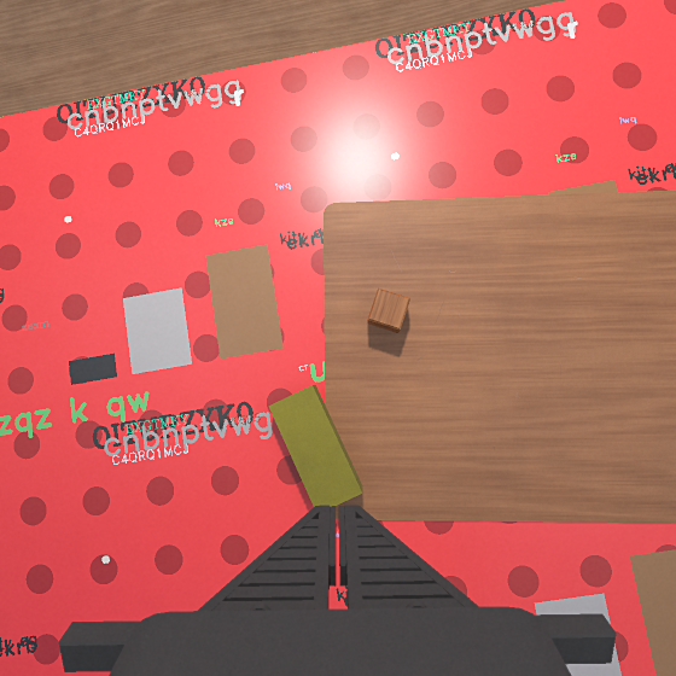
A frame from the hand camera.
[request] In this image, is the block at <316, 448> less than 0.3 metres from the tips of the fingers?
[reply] yes
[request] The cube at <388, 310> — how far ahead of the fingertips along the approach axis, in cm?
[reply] About 16.7 centimetres along the axis.
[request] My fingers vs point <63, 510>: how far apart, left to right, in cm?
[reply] Maybe 20.7 centimetres to the left.
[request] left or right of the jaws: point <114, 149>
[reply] For point <114, 149>, it's left.
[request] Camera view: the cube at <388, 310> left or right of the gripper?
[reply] right
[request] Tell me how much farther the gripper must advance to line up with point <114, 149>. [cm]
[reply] Roughly 24.8 centimetres.
